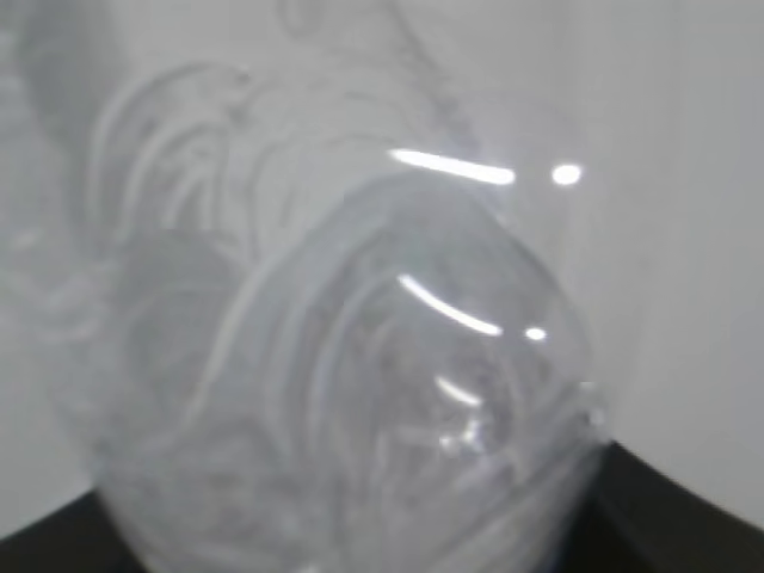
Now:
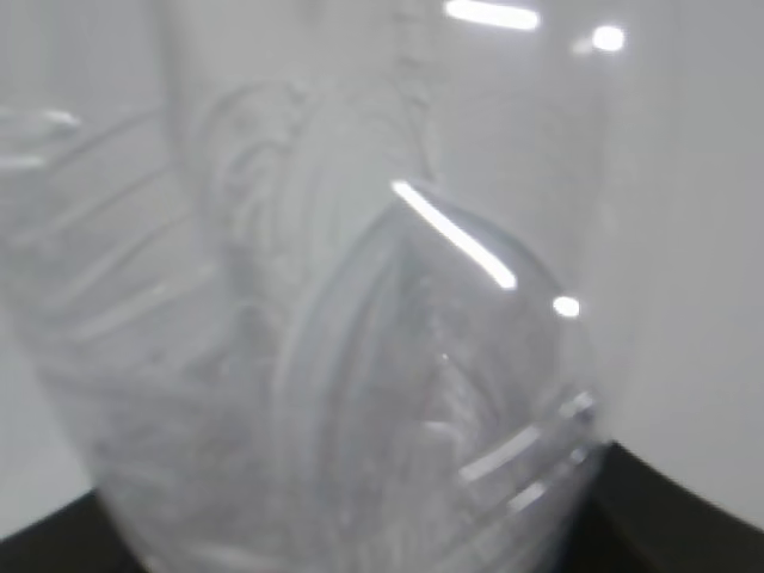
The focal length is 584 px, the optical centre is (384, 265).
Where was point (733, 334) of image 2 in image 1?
out of view
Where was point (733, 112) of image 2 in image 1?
out of view
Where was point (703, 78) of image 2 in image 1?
out of view
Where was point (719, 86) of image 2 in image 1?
out of view
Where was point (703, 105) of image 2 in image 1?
out of view
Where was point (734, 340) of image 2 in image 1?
out of view
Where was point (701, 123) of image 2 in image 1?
out of view
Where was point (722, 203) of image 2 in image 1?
out of view
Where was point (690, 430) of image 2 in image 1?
out of view
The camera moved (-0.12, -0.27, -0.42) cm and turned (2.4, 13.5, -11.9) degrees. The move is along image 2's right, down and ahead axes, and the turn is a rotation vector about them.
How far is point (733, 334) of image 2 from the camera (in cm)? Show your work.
In image 1: out of view, so can't triangulate
Estimated depth ≈ 32.6 cm
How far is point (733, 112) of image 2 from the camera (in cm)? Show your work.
In image 1: out of view, so can't triangulate
Estimated depth ≈ 35.8 cm
